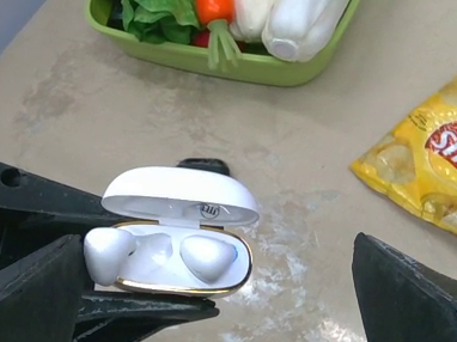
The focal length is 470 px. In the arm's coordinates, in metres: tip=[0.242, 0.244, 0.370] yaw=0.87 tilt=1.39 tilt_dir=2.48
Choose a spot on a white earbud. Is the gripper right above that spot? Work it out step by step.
White earbud: pixel (207, 256)
Going straight down, the gripper lands at: (226, 257)
Error right in the picture ≈ -0.005 m
Error up in the picture ≈ 0.000 m
Picture right, in the arm's axes = (cos(yaw), sin(yaw)) = (cos(0.87), sin(0.87)) = (0.645, 0.764)
Picture up, in the arm's axes = (-sin(yaw), cos(yaw)) = (-0.764, 0.645)
Move = error right * picture right + error up * picture up = -0.005 * (0.645, 0.764) + 0.000 * (-0.764, 0.645) = (-0.003, -0.004) m
New position = tip + move = (0.242, 0.244) + (-0.003, -0.004) = (0.239, 0.240) m
Distance to move = sqrt((-0.003)^2 + (-0.004)^2) = 0.005 m
Lined up (within 0.02 m)? 0.005 < 0.02, so yes
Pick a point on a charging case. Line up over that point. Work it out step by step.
Charging case: pixel (175, 205)
Going straight down, the gripper lands at: (226, 257)
Error right in the picture ≈ -0.014 m
Error up in the picture ≈ 0.015 m
Picture right, in the arm's axes = (cos(yaw), sin(yaw)) = (cos(0.87), sin(0.87)) = (0.645, 0.764)
Picture up, in the arm's axes = (-sin(yaw), cos(yaw)) = (-0.764, 0.645)
Move = error right * picture right + error up * picture up = -0.014 * (0.645, 0.764) + 0.015 * (-0.764, 0.645) = (-0.020, -0.001) m
New position = tip + move = (0.242, 0.244) + (-0.020, -0.001) = (0.222, 0.243) m
Distance to move = sqrt((-0.020)^2 + (-0.001)^2) = 0.02002 m
Lined up to begin with (within 0.02 m)? 0.02002 >= 0.02, so no
